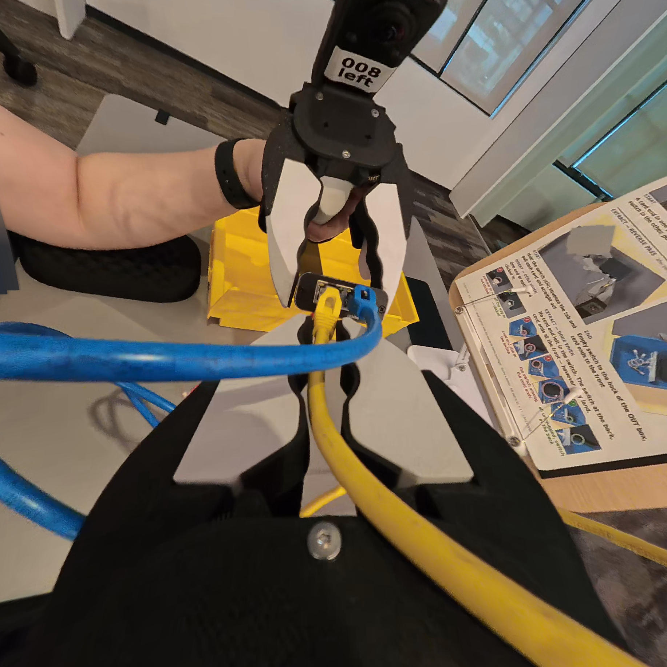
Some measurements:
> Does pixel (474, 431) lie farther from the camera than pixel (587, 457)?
Nope
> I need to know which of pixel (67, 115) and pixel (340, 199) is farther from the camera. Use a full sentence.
Between pixel (67, 115) and pixel (340, 199), the one lying at greater depth is pixel (67, 115).
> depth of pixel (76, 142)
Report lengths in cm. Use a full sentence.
Relative to the camera, pixel (76, 142) sits at a depth of 134.0 centimetres.
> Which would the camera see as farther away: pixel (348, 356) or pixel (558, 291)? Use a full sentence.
Out of pixel (348, 356) and pixel (558, 291), the one further from the camera is pixel (558, 291).
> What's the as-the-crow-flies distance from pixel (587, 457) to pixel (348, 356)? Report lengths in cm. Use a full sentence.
The 3D distance between pixel (587, 457) and pixel (348, 356) comes to 38.3 centimetres.
